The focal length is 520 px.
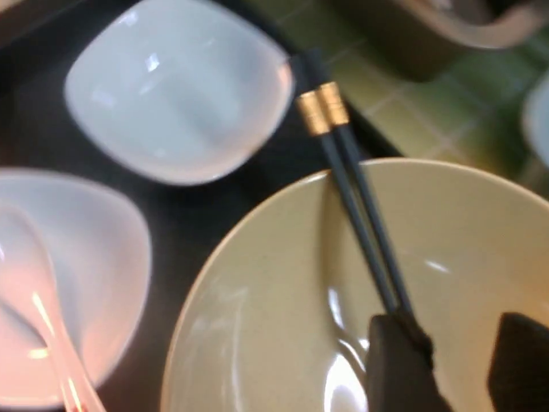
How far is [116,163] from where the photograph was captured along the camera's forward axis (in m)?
0.33

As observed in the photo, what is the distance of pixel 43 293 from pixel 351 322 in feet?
0.58

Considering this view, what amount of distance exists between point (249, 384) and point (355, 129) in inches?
7.04

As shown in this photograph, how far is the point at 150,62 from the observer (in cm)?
35.5

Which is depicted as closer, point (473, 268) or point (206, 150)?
point (473, 268)

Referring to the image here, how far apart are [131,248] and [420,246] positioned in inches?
6.30

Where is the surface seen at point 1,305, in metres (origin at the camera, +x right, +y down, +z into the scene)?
(-0.153, 0.056, 0.287)

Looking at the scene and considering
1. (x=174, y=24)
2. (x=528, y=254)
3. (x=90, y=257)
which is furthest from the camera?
(x=174, y=24)

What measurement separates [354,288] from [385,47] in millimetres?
188

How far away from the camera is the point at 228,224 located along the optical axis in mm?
318

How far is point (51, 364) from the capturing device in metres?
0.27

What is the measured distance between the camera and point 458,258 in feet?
0.89

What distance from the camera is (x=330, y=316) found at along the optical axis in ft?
0.96

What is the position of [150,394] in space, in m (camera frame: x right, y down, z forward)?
(-0.067, 0.102, 0.277)

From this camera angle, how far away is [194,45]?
0.36 metres

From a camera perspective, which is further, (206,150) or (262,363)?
(206,150)

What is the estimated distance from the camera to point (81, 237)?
0.30m

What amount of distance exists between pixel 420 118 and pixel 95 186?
0.718 ft

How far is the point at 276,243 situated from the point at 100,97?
160 millimetres

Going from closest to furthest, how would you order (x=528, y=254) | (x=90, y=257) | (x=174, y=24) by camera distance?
(x=528, y=254)
(x=90, y=257)
(x=174, y=24)

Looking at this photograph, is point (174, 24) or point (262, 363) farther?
point (174, 24)

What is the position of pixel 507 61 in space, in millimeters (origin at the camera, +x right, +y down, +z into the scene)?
(169, -105, 385)

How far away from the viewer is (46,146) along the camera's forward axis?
1.073 feet
